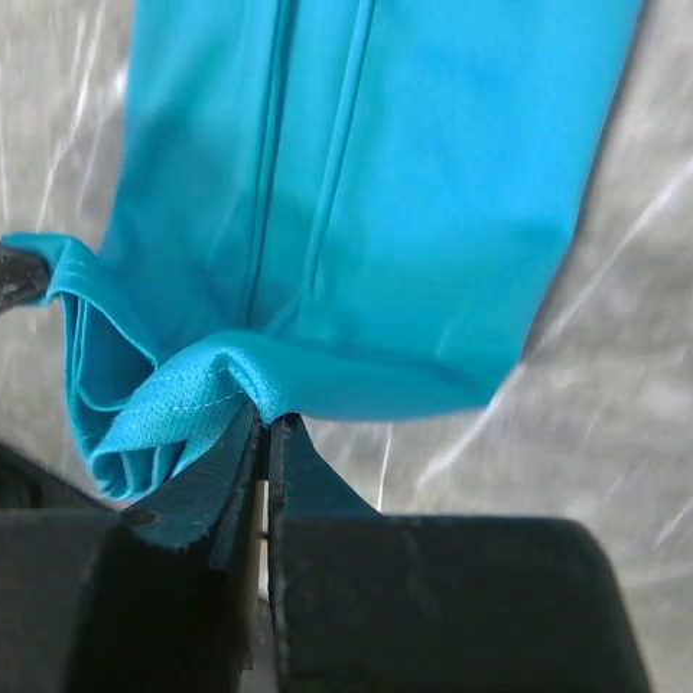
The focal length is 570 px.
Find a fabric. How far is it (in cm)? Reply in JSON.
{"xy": [354, 173], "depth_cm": 24.4}
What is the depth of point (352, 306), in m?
0.256
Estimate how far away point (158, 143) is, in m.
0.291
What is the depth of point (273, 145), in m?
0.258
